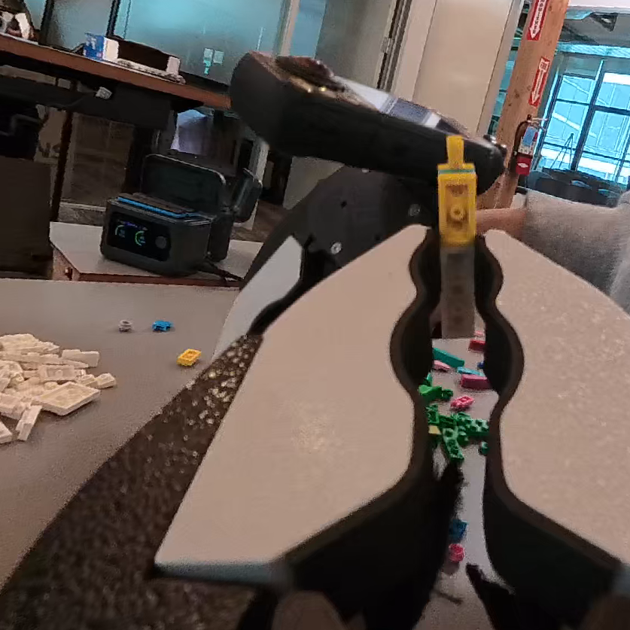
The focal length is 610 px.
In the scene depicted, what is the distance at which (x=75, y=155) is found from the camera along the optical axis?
397.1 centimetres

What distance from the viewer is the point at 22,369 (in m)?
0.34

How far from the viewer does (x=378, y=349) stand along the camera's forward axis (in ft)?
0.30

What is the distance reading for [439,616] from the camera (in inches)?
8.73

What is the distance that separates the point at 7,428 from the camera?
0.952ft

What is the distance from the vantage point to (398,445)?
77mm

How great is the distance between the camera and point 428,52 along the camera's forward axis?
477.8 centimetres
